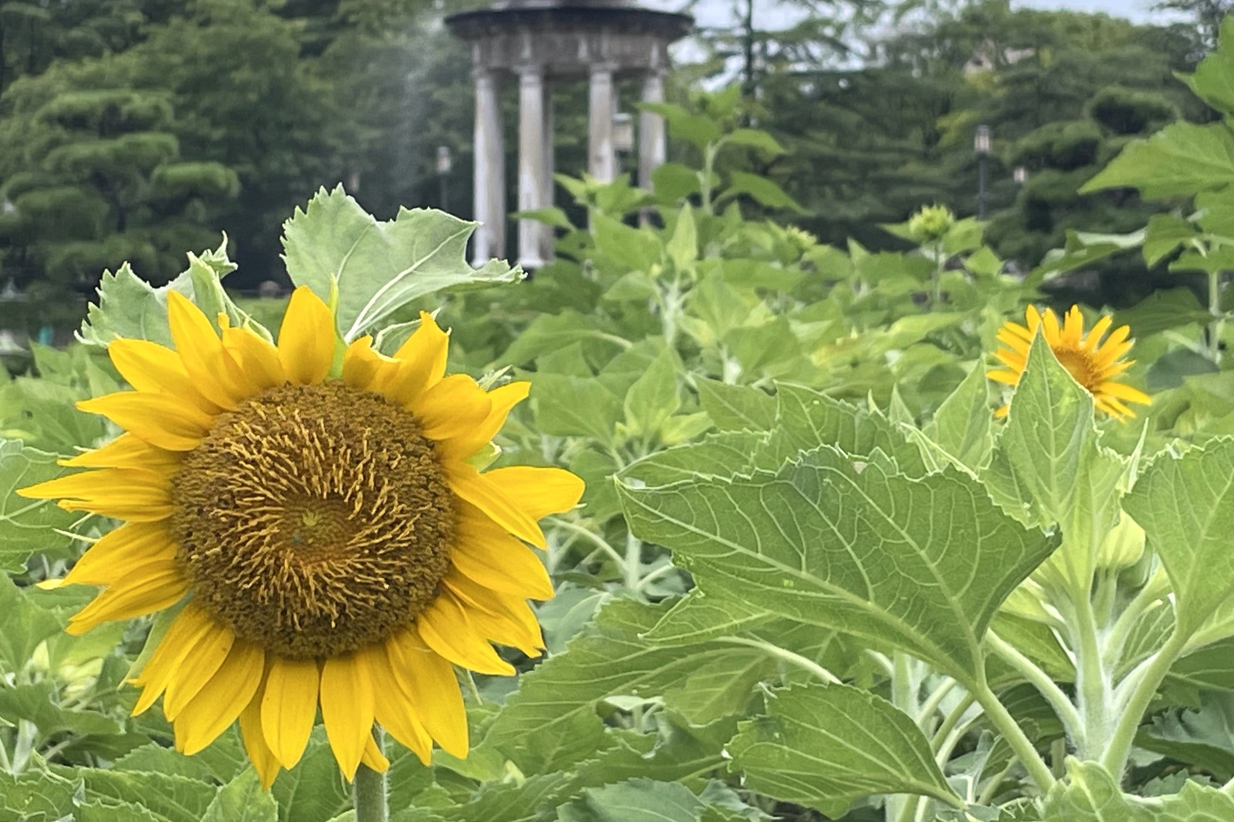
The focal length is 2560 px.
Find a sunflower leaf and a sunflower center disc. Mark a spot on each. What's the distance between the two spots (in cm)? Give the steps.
Sunflower leaf: pixel (840, 546), depth ≈ 90.7 cm
Sunflower center disc: pixel (316, 520), depth ≈ 90.8 cm
Offset across the image ≈ 18.6 cm
Depth offset = 90.8 − 90.7 = 0.1 cm
Straight-line distance = √(offset across the image² + depth offset²) = √(18.6² + 0.1²) = 18.6 cm
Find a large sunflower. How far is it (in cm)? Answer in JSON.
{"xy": [311, 532], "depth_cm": 90.6}
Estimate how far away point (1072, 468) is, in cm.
97.1
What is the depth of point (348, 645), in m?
0.917
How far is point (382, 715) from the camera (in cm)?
91.1
